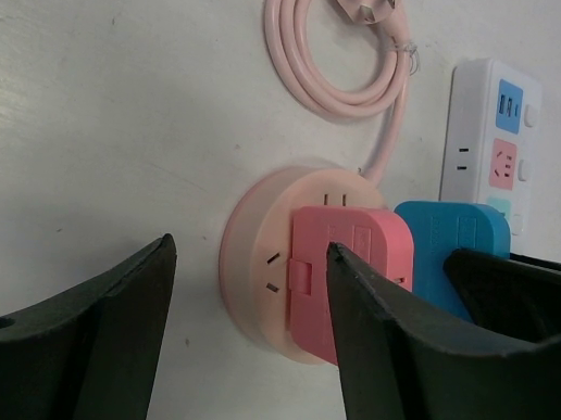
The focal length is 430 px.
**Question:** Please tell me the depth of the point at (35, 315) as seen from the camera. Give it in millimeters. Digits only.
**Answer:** 81

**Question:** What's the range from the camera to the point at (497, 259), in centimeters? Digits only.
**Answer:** 17.9

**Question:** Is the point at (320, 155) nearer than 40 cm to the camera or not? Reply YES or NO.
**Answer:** YES

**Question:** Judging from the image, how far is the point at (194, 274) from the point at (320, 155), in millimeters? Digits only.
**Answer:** 99

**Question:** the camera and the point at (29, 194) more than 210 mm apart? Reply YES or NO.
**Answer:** NO

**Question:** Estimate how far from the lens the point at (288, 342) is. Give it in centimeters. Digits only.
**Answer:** 20.3

